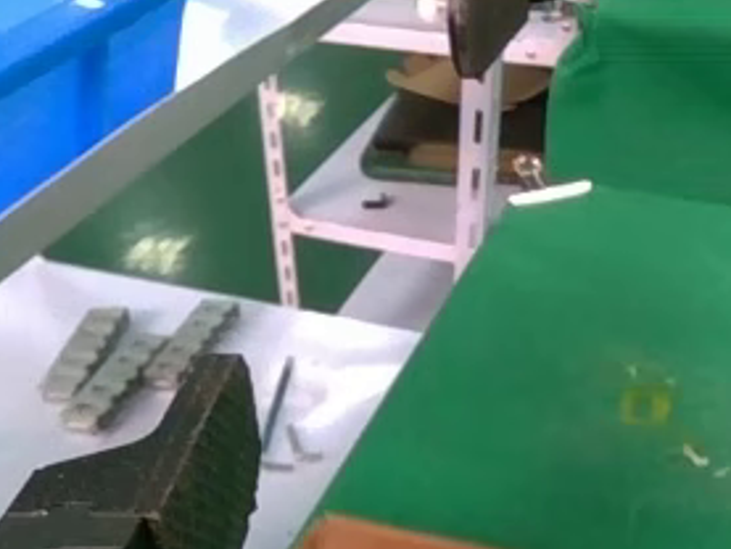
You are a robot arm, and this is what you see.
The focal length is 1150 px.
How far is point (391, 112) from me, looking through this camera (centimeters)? 213.4 cm
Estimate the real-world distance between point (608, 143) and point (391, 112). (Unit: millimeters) 769 mm
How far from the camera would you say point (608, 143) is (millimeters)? 1419 mm
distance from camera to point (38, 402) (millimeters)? 945 mm
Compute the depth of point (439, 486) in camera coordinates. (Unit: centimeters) 66.2 cm
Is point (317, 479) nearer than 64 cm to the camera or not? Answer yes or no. No
